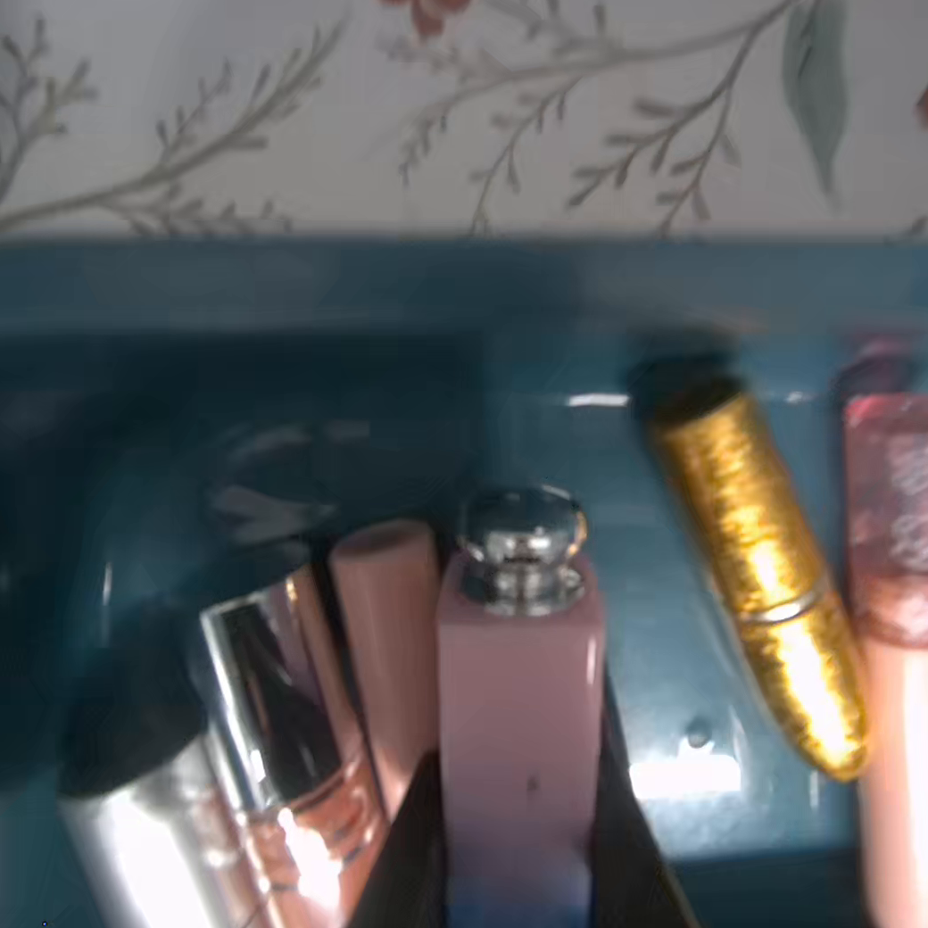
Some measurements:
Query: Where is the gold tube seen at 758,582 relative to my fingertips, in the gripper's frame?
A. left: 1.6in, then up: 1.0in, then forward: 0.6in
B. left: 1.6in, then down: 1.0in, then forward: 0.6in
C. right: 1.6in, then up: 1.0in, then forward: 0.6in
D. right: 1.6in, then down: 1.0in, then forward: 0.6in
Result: C
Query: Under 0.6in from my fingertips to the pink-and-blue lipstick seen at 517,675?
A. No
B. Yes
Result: A
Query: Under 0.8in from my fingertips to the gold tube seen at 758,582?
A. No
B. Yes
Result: A
